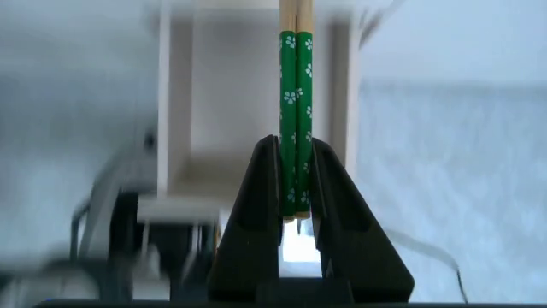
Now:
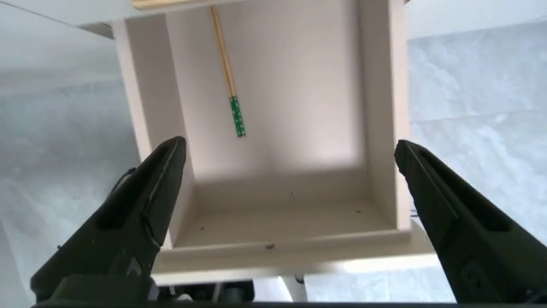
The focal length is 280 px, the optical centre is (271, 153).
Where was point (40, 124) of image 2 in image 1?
[50, 105]
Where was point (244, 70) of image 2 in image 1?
[244, 67]
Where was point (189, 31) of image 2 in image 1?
[207, 32]
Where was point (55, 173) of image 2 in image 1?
[52, 151]
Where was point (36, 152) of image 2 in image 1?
[39, 130]
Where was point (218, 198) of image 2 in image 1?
[206, 167]
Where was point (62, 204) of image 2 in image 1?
[50, 182]
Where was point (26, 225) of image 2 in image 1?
[7, 199]
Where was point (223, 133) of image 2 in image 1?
[220, 113]
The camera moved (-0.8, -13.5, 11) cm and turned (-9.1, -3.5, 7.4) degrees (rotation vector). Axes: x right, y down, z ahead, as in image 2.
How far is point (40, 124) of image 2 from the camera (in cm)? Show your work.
In image 1: (50, 105)
Lens distortion: small
Without the rotation = (50, 105) rotated by (9.1, 3.5, -7.4) degrees = (63, 89)
Parallax in y = 89 - 124 = -35 px
Pixels from centre = 89 - 153 = -64 px
Depth = (focal length · move down - pixels from centre · move ahead) / parallax = (280 · (-13.5) - (-64) · 11) / (-35) = (-3780 - (-704)) / (-35) = -3076 / (-35) = 87.9 cm
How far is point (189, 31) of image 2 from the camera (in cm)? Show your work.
In image 1: (207, 32)
Lens distortion: small
Without the rotation = (207, 32) rotated by (9.1, 3.5, -7.4) degrees = (201, -14)
Parallax in y = -14 - 31 = -45 px
Pixels from centre = -14 - 153 = -167 px
Depth = (focal length · move down - pixels from centre · move ahead) / parallax = (280 · (-13.5) - (-167) · 11) / (-45) = (-3780 - (-1837)) / (-45) = -1943 / (-45) = 43.2 cm
